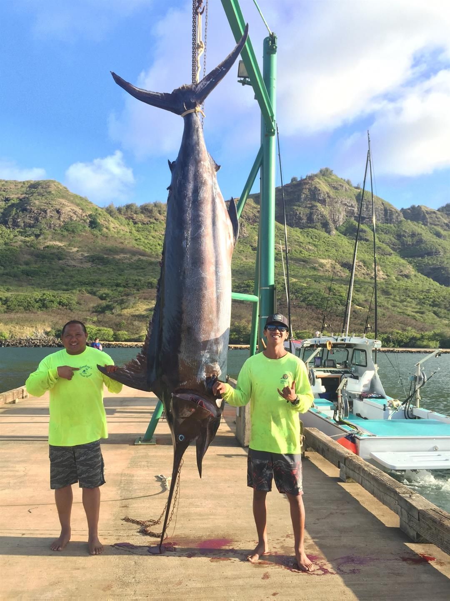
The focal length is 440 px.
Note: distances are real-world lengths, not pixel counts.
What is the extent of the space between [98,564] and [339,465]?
8.02 feet

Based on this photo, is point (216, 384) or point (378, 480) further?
point (378, 480)

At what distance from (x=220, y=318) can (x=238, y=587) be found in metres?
1.33

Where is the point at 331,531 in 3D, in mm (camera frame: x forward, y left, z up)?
(2840, -688, -1499)

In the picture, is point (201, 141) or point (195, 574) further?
point (201, 141)

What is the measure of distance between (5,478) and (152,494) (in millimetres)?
1369

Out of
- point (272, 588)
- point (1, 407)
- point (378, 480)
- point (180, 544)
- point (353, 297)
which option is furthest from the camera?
point (353, 297)

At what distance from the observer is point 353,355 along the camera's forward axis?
34.3ft

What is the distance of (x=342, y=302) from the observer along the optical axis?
208 ft

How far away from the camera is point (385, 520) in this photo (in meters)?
3.07

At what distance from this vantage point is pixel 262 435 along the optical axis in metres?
2.38

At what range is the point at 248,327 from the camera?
61469mm

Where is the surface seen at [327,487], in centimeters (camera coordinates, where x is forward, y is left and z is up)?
(377, -89, -161)

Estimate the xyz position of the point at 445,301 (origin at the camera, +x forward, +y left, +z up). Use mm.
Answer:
(75062, -37846, -179)

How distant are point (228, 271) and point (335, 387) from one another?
9.07m

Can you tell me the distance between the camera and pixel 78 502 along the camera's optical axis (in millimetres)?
3311

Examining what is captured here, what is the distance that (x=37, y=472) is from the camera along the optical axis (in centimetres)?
396

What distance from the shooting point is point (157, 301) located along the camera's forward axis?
260 cm

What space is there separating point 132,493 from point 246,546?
1213 millimetres

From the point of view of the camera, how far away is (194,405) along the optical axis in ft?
7.18

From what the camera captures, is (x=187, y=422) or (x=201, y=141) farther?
(x=201, y=141)

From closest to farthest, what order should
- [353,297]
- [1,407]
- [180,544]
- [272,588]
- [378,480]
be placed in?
1. [272,588]
2. [180,544]
3. [378,480]
4. [1,407]
5. [353,297]

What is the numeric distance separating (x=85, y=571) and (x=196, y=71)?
317cm
